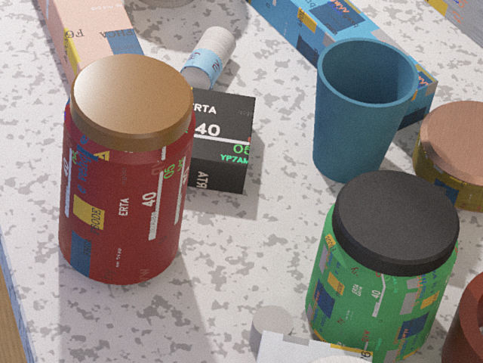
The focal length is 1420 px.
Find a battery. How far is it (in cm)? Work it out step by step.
Pixel: (209, 57)
Opposite edges: (194, 49), (223, 67)
Size in pixels = sqrt((223 - 194)^2 + (67 - 49)^2) = 34 px
Physical size: about 2.5 cm
Distance = focal length * physical size / size in pixels = 1420 * 2.5 / 34 = 104.4 cm
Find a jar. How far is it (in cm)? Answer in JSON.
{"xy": [124, 168], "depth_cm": 82.9}
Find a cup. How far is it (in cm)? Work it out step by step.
Pixel: (352, 123)
Opposite edges: (314, 108), (404, 113)
Size in pixels = sqrt((404 - 314)^2 + (113 - 108)^2) = 90 px
Physical size: about 6.1 cm
Distance = focal length * physical size / size in pixels = 1420 * 6.1 / 90 = 96.2 cm
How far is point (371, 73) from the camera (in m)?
0.995
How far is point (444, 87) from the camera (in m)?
1.086
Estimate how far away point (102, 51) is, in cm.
101.0
